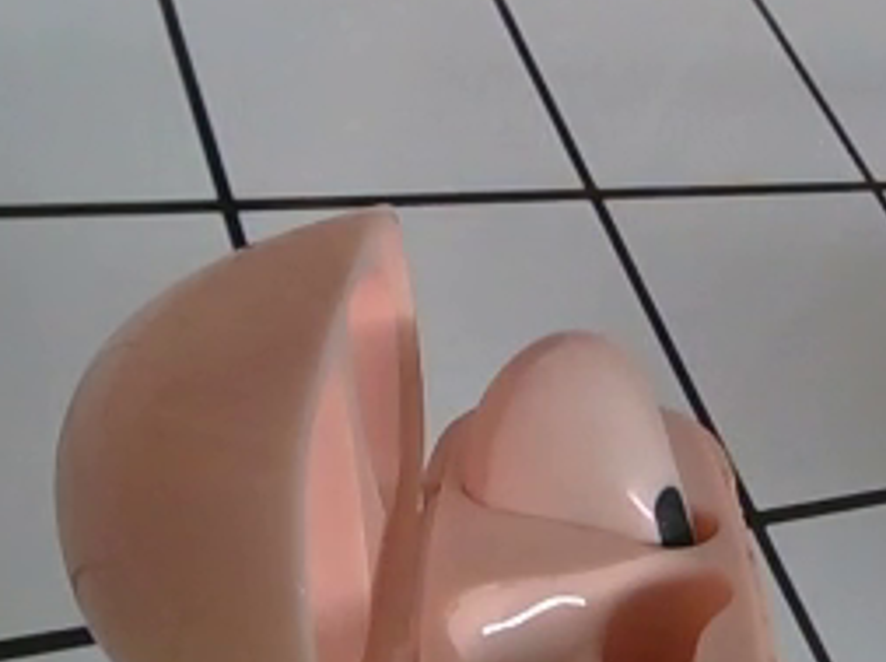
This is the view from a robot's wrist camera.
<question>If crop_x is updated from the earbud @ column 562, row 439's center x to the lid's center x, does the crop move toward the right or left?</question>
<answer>Left</answer>
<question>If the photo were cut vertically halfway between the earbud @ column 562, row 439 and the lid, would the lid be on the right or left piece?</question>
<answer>Left</answer>
